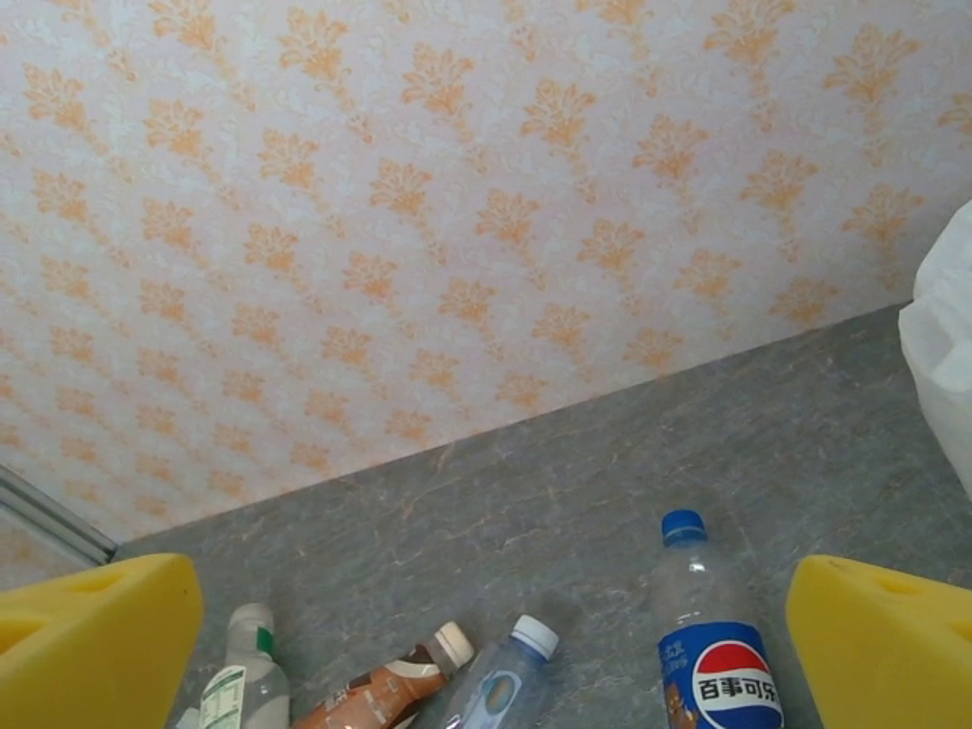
(1) The Pepsi bottle located at (714, 670) — how far ahead of the fingertips along the approach axis?
Solution: 15.7 centimeters.
(2) Exercise: find the lateral displacement from the fingertips to the Pepsi bottle located at (714, 670).
Solution: Right 12.7 centimeters.
(3) In the wrist camera, up or down from the end effector centerline, how far is the Pepsi bottle located at (714, 670)?
Solution: Down 23.6 centimeters.
